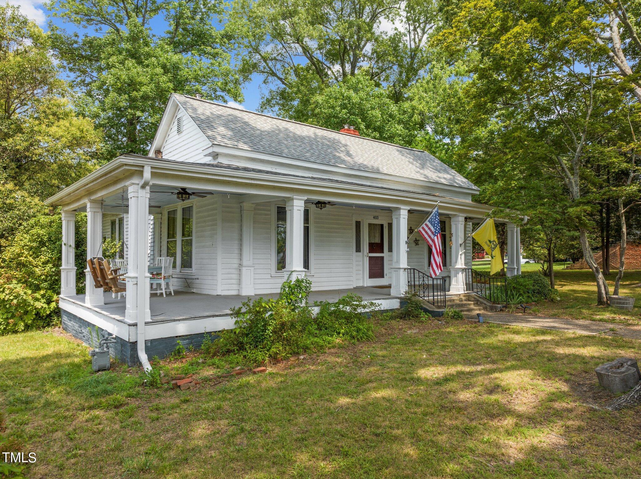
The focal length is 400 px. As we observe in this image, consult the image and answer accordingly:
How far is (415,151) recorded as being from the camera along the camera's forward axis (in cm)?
1758

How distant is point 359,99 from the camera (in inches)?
937

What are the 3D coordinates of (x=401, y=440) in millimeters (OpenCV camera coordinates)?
(788, 1964, 3891)

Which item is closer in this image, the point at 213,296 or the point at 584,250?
the point at 213,296

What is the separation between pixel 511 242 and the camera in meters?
15.3

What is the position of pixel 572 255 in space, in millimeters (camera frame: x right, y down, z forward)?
(18448, 1168, 29219)

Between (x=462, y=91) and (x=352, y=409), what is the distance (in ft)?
43.2

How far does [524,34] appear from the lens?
1169 cm

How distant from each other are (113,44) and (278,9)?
1292cm

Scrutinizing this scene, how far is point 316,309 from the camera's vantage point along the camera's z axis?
8.66 m

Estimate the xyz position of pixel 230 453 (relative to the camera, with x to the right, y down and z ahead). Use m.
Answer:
(-0.84, 1.99, 3.70)

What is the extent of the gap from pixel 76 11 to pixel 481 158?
23425mm

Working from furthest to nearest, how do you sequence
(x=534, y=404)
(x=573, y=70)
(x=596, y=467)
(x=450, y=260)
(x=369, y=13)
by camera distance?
(x=369, y=13), (x=450, y=260), (x=573, y=70), (x=534, y=404), (x=596, y=467)

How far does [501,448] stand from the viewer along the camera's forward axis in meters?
3.72

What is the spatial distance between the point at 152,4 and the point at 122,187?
77.9 ft

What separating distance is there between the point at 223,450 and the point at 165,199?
8.99 m

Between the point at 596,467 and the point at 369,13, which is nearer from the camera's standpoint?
the point at 596,467

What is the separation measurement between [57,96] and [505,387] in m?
24.8

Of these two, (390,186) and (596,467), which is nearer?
(596,467)

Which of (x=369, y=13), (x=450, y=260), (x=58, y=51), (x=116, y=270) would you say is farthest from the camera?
(x=369, y=13)

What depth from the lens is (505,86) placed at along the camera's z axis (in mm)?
12680

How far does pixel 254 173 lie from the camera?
7.91 m

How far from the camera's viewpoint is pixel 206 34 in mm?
25031
